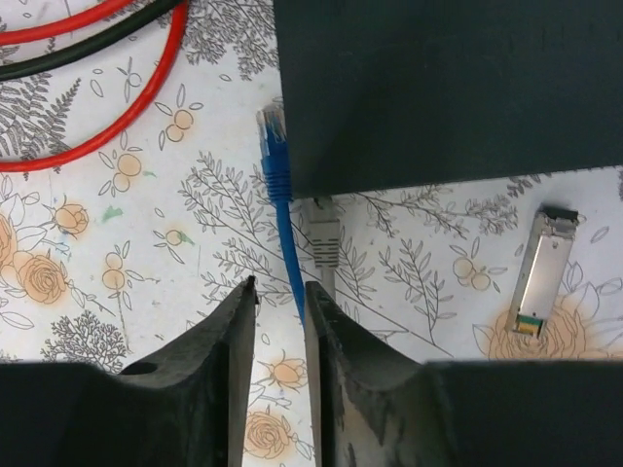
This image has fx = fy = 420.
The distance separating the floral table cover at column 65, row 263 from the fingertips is 13.9 centimetres.
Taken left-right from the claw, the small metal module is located 11.4 centimetres to the right.
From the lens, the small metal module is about 18.0 centimetres away.
